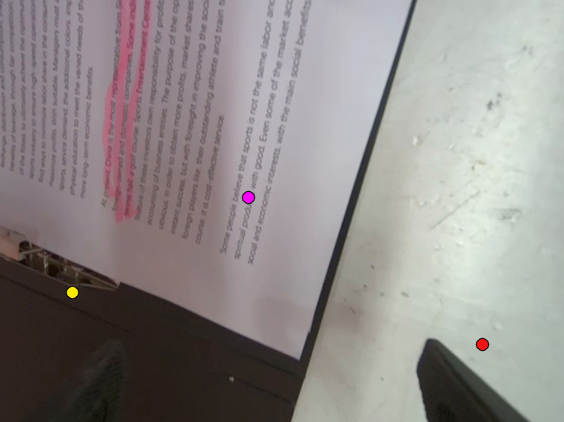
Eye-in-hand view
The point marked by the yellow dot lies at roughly 6.9 in from the camera.
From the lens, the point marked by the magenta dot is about 5.2 in away.
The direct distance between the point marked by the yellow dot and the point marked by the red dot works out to 8.1 in.
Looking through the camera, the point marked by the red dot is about 5.3 in away.
